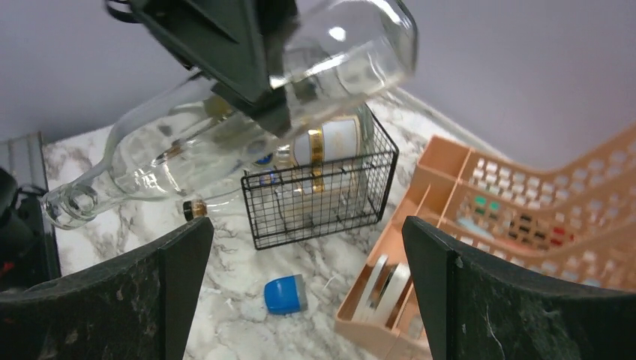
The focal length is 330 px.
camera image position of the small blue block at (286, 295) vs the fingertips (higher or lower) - lower
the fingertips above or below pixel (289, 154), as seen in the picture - below
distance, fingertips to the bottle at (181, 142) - 0.102 m
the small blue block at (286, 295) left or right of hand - left
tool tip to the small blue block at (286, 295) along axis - 0.071 m
